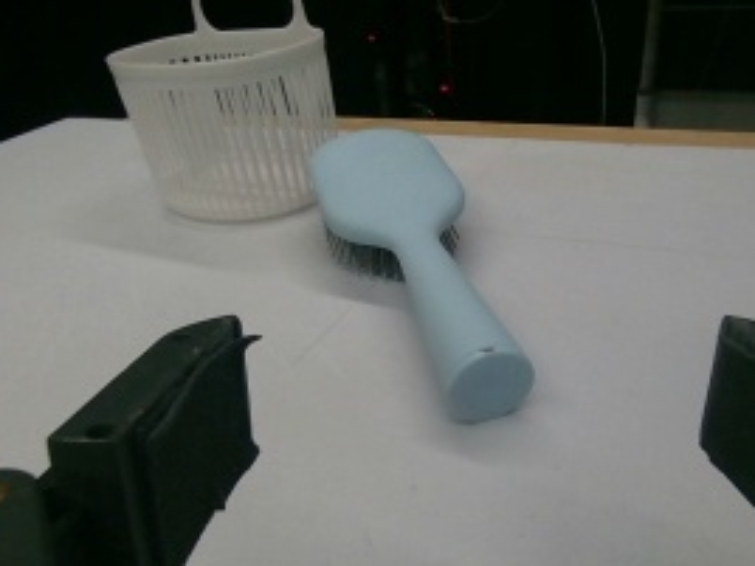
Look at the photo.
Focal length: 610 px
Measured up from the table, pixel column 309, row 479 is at 0.0 cm.
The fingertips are 7.9 cm off the table.
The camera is 15.1 cm above the table.
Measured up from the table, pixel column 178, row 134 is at 5.6 cm.
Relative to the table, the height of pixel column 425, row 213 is 3.2 cm.
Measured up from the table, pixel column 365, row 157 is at 4.3 cm.
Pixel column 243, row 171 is 3.2 cm above the table.
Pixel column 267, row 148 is 4.2 cm above the table.
